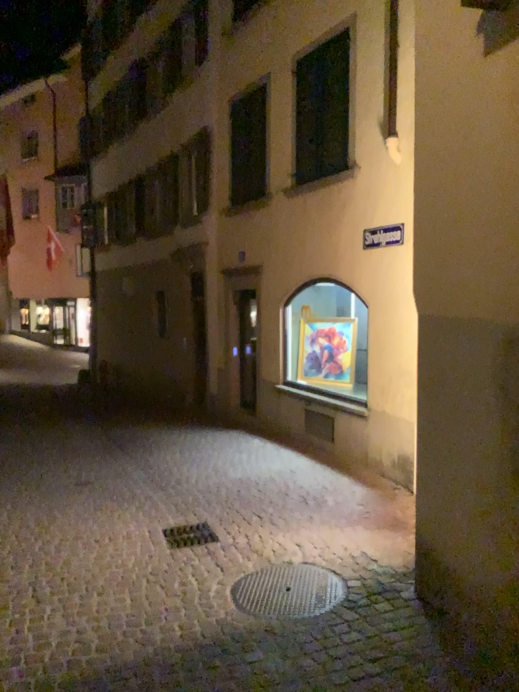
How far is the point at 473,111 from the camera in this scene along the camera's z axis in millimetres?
2844

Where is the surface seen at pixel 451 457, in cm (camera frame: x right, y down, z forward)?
(105, 64, 314)

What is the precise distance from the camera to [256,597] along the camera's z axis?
139 inches

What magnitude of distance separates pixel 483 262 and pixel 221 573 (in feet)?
8.53

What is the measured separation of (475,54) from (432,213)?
0.81 metres

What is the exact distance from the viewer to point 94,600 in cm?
351

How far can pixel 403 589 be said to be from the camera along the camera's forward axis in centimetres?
352

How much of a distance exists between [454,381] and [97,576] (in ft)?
8.62

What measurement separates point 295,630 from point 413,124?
2902 mm

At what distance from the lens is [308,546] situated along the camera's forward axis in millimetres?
4312

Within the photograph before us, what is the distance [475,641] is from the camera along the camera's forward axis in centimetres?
288

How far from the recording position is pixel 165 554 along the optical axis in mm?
4227

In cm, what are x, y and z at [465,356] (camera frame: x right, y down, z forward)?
(107, 10, 301)

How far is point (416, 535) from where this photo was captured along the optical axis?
3.47m

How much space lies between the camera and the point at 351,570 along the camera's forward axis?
3857 millimetres

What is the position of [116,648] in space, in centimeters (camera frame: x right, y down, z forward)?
(-73, 160, 299)
